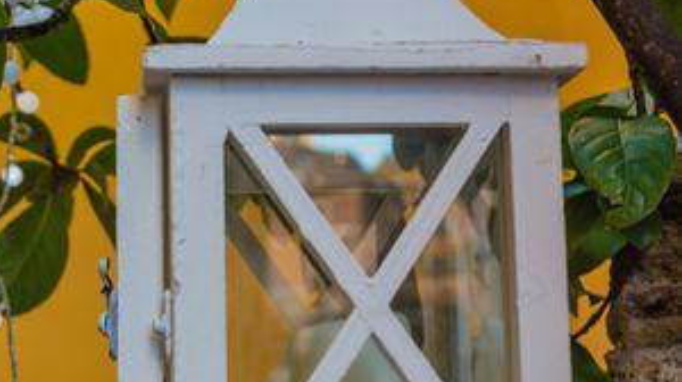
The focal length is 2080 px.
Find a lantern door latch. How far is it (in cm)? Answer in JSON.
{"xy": [110, 308], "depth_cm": 92.8}
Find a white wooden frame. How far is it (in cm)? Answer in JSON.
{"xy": [528, 324], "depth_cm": 86.9}
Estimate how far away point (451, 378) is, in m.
0.881
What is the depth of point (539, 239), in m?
0.872
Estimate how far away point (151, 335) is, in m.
0.890
